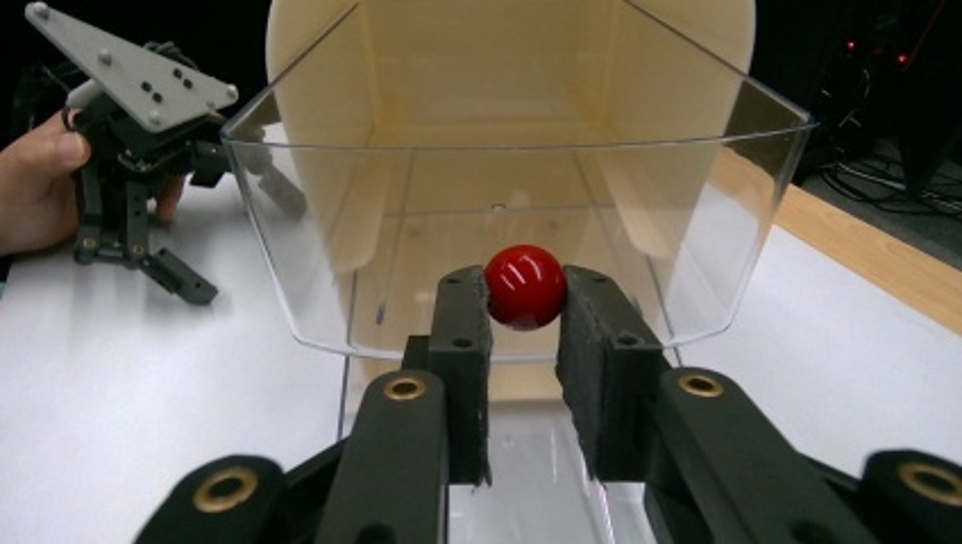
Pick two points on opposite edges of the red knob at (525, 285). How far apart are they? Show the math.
True size ≈ 1.9 cm
Edges: (525, 245), (525, 329)
Size in pixels = 329 − 245 = 84 px
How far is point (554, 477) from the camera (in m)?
0.22
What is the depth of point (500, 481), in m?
0.22
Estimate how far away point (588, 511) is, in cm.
21.2
